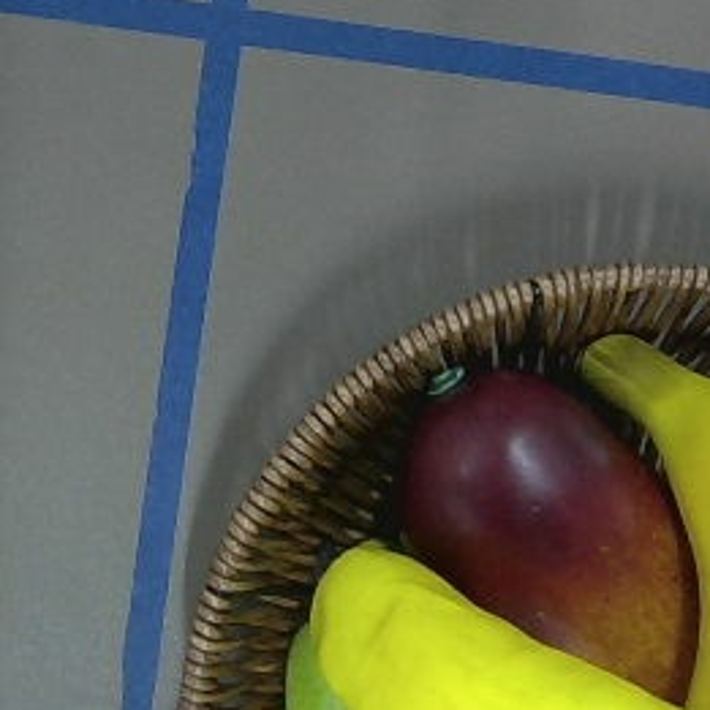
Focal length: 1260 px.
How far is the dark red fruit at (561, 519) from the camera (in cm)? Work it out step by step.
True size ≈ 7.3 cm
Edges: (410, 433), (694, 595)
Apparent size = √((694 − 410)² + (595 − 433)²) = 327 px
Distance from the camera = focal length × true size / apparent size = 1260 × 7.3 / 327 = 28.1 cm
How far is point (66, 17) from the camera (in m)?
0.342
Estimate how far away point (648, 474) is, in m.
0.297
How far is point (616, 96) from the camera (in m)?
0.348
